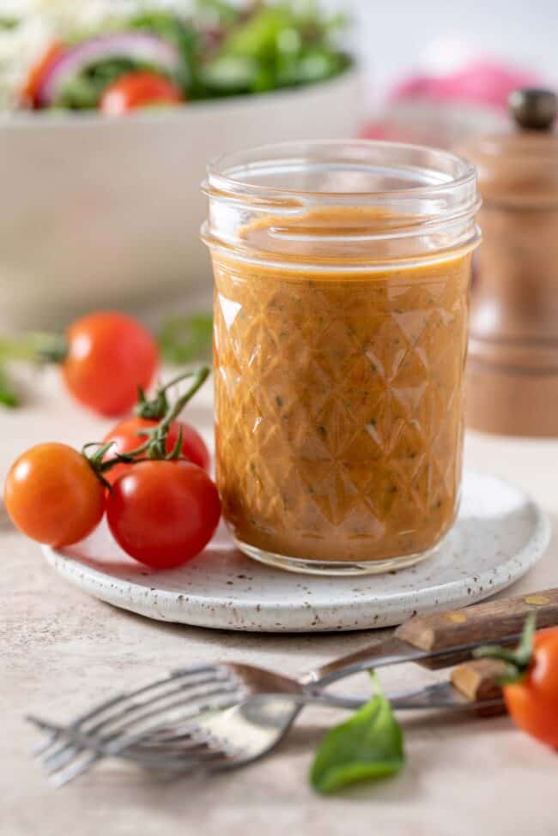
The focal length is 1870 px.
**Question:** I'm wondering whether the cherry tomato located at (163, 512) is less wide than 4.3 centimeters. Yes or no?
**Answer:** Yes

